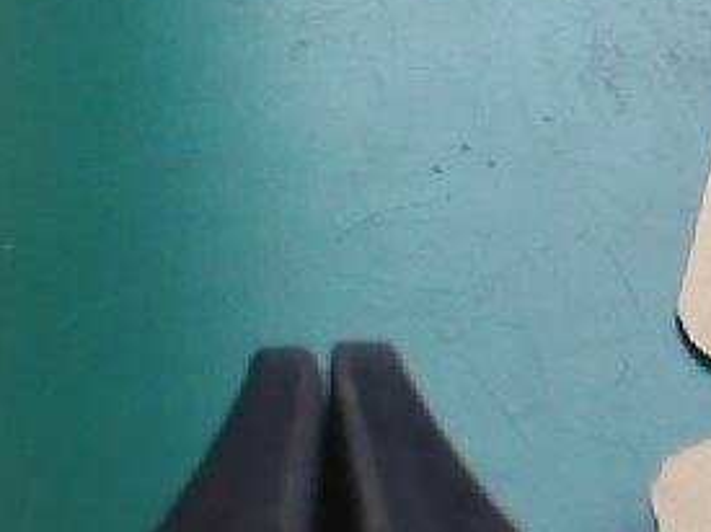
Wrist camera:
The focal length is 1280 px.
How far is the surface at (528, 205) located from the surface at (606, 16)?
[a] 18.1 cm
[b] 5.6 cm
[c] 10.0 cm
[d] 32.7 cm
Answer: [c] 10.0 cm
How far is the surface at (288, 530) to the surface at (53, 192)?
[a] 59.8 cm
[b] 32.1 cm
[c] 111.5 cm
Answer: [b] 32.1 cm
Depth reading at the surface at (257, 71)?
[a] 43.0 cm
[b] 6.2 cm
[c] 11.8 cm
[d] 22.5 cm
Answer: [a] 43.0 cm
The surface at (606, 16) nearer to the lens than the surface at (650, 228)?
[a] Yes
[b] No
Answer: [b] No
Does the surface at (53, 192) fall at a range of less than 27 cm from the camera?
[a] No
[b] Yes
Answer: [a] No
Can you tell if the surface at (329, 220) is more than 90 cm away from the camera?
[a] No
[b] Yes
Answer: [a] No
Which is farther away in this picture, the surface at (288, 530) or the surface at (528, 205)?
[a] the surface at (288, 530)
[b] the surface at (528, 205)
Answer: [b] the surface at (528, 205)
